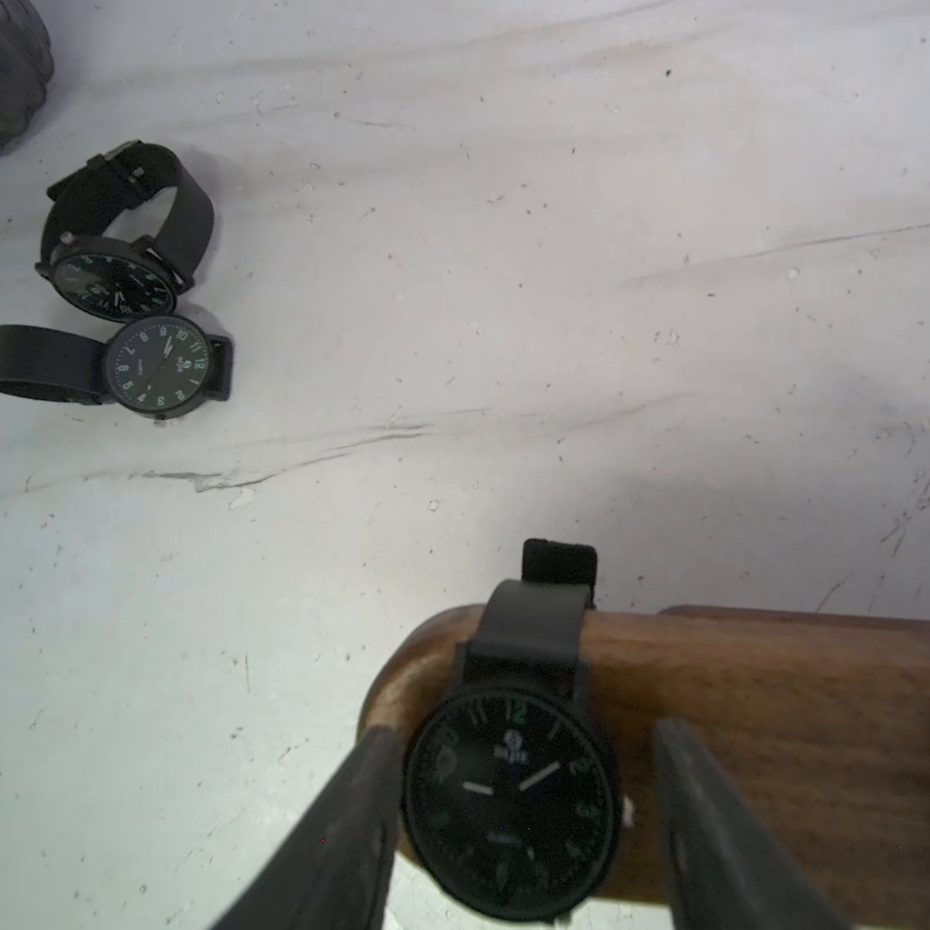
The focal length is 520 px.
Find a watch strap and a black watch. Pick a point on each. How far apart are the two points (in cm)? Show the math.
Watch strap: pixel (39, 363), depth ≈ 19.4 cm
Black watch: pixel (116, 279), depth ≈ 20.4 cm
Offset in the image plane ≈ 3.9 cm
Depth offset = 20.4 - 19.4 = 1.0 cm
Total distance = √(offset in the image plane² + depth offset²) = √(3.9² + 1.0²) = 4.0 cm
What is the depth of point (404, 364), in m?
0.212
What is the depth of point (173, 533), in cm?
20.4
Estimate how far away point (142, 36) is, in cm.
26.2
